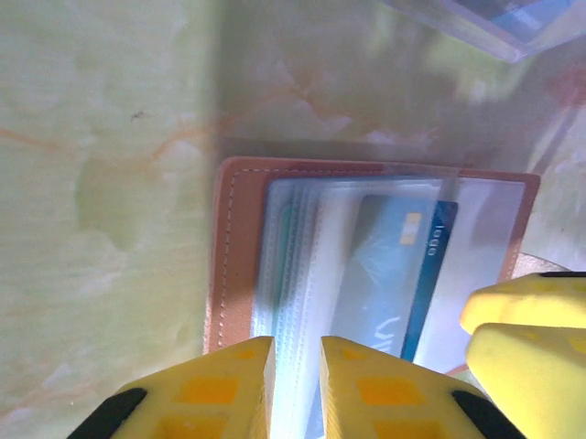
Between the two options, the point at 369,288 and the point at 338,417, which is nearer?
the point at 338,417

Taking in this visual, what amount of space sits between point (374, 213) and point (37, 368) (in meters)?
0.091

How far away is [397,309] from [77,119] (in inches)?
4.39

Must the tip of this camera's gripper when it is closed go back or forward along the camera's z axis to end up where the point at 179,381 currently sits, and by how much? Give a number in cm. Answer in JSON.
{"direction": "back", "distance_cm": 2.7}

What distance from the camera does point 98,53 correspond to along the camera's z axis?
0.218ft

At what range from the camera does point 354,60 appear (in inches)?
4.06

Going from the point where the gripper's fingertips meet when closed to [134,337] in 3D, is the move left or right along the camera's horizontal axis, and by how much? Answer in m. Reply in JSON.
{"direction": "left", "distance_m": 0.040}

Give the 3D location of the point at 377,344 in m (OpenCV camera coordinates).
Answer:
(0.030, 0.044, 0.127)

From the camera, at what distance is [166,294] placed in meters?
0.089

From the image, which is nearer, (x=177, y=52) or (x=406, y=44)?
(x=177, y=52)

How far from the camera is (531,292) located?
13.1 centimetres

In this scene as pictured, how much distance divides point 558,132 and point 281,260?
0.678ft

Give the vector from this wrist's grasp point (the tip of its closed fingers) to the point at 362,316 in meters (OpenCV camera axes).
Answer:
(0.021, 0.002, 0.022)

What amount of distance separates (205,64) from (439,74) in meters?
0.089

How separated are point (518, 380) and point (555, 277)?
0.206 feet

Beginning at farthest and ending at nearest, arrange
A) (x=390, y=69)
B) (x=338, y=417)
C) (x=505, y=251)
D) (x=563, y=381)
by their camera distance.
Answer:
(x=505, y=251), (x=390, y=69), (x=563, y=381), (x=338, y=417)

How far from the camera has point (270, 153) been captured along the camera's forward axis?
3.76 inches

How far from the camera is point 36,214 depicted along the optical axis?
68 millimetres

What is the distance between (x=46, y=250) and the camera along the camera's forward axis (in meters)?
0.071

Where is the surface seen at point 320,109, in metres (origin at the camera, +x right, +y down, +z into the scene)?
(0.008, -0.031, 0.101)

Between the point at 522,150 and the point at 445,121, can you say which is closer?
the point at 445,121

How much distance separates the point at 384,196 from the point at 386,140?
2.5cm

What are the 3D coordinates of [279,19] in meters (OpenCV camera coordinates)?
(-0.003, -0.048, 0.086)

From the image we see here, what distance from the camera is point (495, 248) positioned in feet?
0.539

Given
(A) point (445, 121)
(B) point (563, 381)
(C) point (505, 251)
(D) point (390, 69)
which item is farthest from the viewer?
(C) point (505, 251)

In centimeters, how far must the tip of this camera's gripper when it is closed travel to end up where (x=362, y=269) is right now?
2.9

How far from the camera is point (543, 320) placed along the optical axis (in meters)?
0.128
